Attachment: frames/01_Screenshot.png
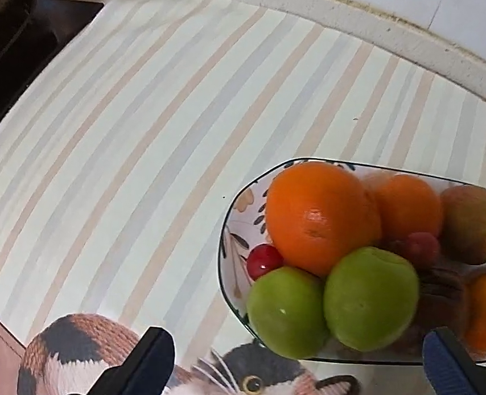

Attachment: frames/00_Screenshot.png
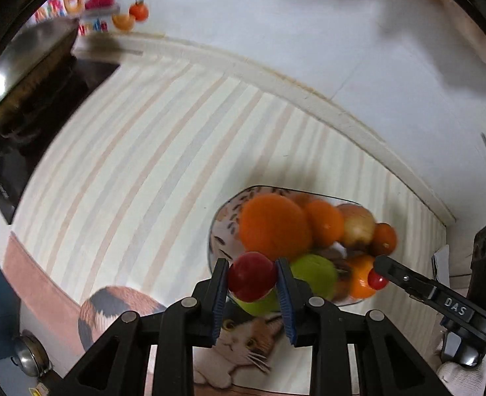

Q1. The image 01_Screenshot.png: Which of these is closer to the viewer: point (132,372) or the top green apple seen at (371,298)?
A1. point (132,372)

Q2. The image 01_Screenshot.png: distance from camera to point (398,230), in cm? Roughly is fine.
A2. about 22cm

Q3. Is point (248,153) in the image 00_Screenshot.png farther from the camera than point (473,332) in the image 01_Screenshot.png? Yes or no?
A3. yes

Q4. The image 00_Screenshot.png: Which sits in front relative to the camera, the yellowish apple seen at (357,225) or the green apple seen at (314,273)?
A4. the green apple

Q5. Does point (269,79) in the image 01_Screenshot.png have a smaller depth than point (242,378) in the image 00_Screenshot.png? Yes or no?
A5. no

